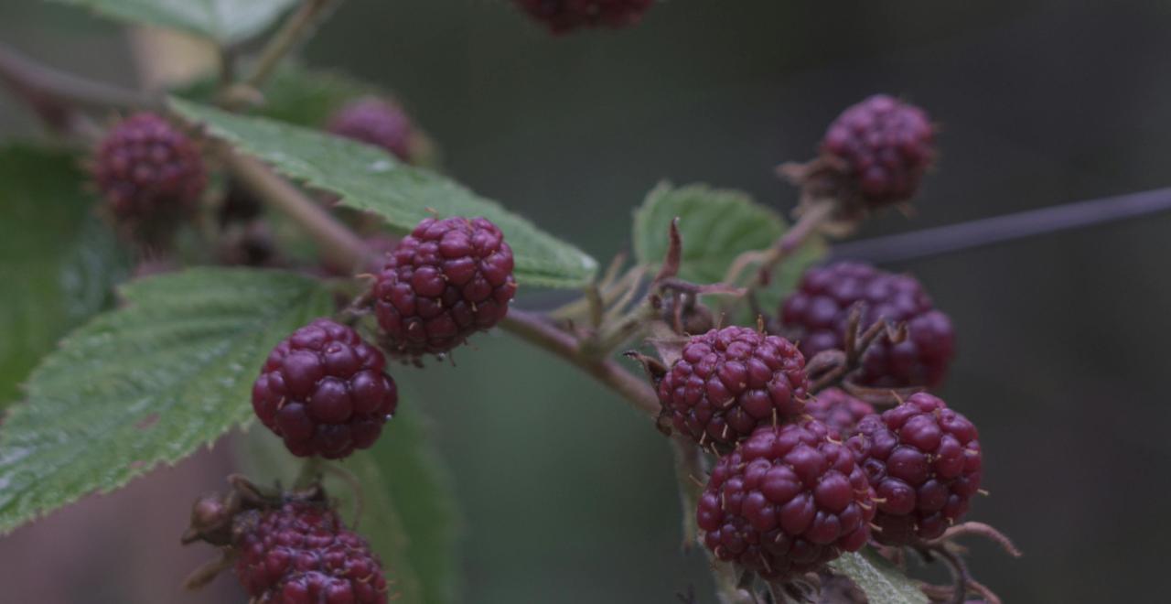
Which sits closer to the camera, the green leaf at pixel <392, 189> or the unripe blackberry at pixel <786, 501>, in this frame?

The unripe blackberry.

